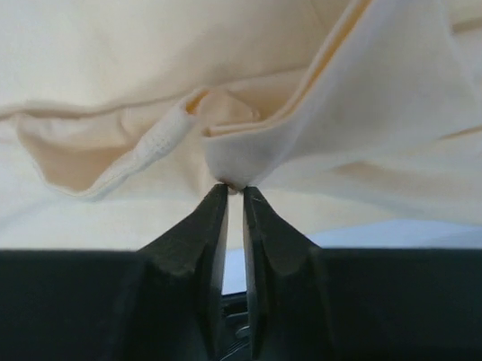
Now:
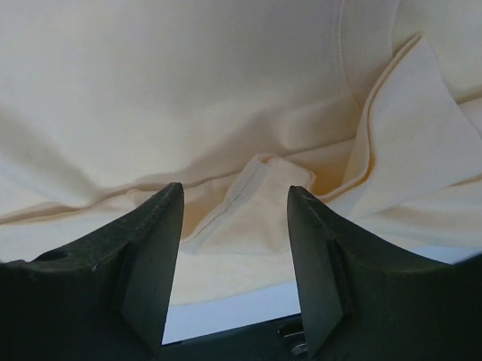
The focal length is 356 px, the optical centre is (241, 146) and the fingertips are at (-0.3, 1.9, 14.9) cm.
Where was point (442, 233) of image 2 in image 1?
[413, 200]
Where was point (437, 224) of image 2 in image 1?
[408, 189]
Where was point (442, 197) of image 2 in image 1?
[416, 154]
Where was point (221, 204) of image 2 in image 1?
[131, 153]
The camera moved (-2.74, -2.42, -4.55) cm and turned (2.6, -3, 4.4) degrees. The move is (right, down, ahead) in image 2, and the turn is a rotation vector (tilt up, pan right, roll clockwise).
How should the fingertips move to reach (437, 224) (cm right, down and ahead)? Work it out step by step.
Same point in image 1: (408, 189)
Lens distortion: small
Corrected for the turn = (408, 189) rotated by (-2.6, 3, -4.4) degrees = (436, 193)
Disparity in y = 193 - 224 = -31 px
Pixels from centre = 193 - 146 = 47 px
Depth = (focal length * move down - pixels from centre * move ahead) / disparity = (356 * (-2.42) - 47 * (-4.55)) / (-31) = (-861.52 - (-213.85)) / (-31) = -647.67 / (-31) = 20.9 cm
Right of the camera = (x - centre x) * depth / focal length = (437 - 241) * 20.9 / 356 = 11.5 cm
Down from the camera = (y - centre y) * depth / focal length = (224 - 146) * 20.9 / 356 = 4.6 cm
From the fingertips = (right, down, depth) - fingertips = (11.5, 4.6, 20.9) - (-0.3, 1.9, 14.9) = (11.8, 2.7, 6.0) cm
If I closed now, would that point be between the fingertips? no
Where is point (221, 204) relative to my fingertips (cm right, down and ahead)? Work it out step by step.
Same point in image 1: (131, 153)
Lens distortion: small
Corrected for the turn = (131, 153) rotated by (-2.6, 3, -4.4) degrees = (152, 177)
Disparity in x = 152 - 221 = -69 px
Pixels from centre = 152 - 241 = -89 px
Depth = (focal length * move right - pixels from centre * move ahead) / disparity = (356 * (-2.74) - (-89) * (-4.55)) / (-69) = (-975.44 - 404.95) / (-69) = -1380.39 / (-69) = 20.0 cm
Right of the camera = (x - centre x) * depth / focal length = (221 - 241) * 20.0 / 356 = -1.1 cm
Down from the camera = (y - centre y) * depth / focal length = (204 - 146) * 20.0 / 356 = 3.3 cm
From the fingertips = (right, down, depth) - fingertips = (-1.1, 3.3, 20.0) - (-0.3, 1.9, 14.9) = (-0.8, 1.4, 5.1) cm
If I closed now, would that point be between the fingertips? no
